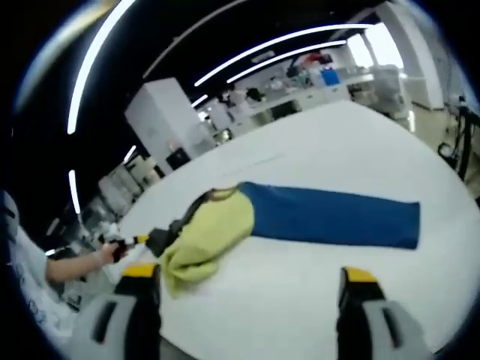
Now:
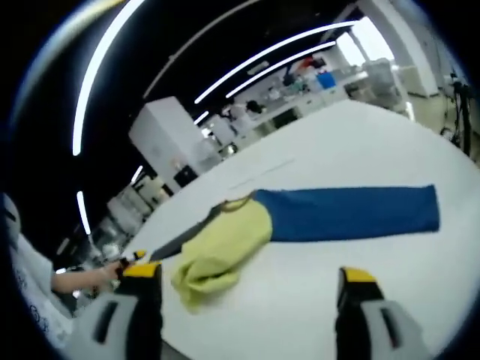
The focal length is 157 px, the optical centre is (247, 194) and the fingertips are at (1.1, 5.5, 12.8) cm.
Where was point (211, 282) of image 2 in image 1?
[192, 270]
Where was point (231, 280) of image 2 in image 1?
[212, 270]
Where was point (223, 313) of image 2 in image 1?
[204, 301]
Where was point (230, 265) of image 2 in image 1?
[211, 255]
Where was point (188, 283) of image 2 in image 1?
[172, 270]
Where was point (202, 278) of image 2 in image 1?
[184, 266]
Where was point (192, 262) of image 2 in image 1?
[177, 249]
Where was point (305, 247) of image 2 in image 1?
[285, 246]
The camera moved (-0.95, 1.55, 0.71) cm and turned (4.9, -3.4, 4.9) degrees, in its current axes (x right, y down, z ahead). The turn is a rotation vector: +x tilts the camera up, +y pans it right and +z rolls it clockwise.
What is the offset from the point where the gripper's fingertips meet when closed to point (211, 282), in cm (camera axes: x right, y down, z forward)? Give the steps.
Match in image 1: (192, 270)
Lens distortion: too large to triangulate
Depth by eye: about 24.6 cm
Right of the camera: about -6.5 cm
Down from the camera: about 15.9 cm
From the fingertips = (right, down, depth) - fingertips = (-6.5, 15.9, 24.6) - (1.1, 5.5, 12.8) = (-7.6, 10.4, 11.8) cm
Between the fingers? no
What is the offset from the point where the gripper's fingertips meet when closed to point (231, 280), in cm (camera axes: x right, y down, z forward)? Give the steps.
Match in image 1: (212, 270)
Lens distortion: too large to triangulate
Depth by eye: about 24.9 cm
Right of the camera: about -2.8 cm
Down from the camera: about 15.4 cm
From the fingertips = (right, down, depth) - fingertips = (-2.8, 15.4, 24.9) - (1.1, 5.5, 12.8) = (-3.9, 9.9, 12.1) cm
Between the fingers? no
